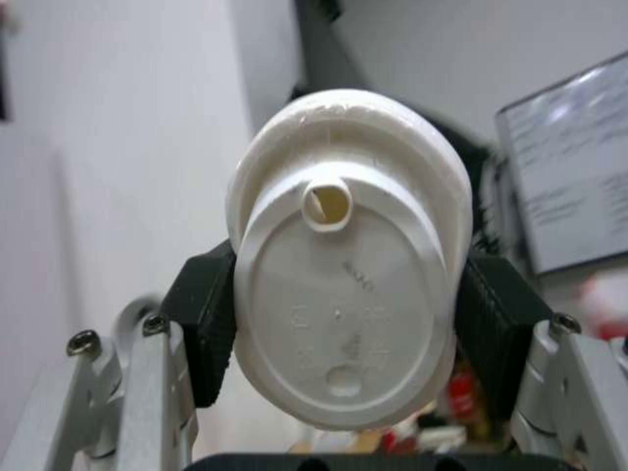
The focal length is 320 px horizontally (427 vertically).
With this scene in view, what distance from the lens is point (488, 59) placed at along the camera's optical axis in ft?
7.255

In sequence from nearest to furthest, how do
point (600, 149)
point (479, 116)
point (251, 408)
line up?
point (251, 408), point (600, 149), point (479, 116)

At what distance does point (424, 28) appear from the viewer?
239.7 cm

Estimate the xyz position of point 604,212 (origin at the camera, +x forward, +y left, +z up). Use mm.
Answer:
(1871, -1738, 98)

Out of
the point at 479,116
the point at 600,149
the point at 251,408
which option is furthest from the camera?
the point at 479,116

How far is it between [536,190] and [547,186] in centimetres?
6.1

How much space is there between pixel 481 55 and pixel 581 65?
58.4 centimetres

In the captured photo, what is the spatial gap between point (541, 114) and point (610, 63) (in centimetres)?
37.6

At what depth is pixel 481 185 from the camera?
1215mm

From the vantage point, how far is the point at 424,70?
2.411 meters

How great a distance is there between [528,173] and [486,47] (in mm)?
744

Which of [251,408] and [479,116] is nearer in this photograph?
[251,408]

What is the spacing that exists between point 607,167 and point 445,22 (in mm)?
1267

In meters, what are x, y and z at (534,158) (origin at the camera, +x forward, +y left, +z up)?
(2.008, -1.411, 0.367)

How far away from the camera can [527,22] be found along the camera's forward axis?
2.100m

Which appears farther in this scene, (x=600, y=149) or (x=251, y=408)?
(x=600, y=149)

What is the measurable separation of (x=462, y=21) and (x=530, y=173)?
3.145 ft

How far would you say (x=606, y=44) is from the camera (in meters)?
1.923

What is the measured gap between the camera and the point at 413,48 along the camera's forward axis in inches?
96.17

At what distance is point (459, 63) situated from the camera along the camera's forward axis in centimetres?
229.7

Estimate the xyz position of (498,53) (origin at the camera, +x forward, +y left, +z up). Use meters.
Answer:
(2.182, -1.282, 0.946)

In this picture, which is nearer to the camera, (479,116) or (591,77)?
(591,77)

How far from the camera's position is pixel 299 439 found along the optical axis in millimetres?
800
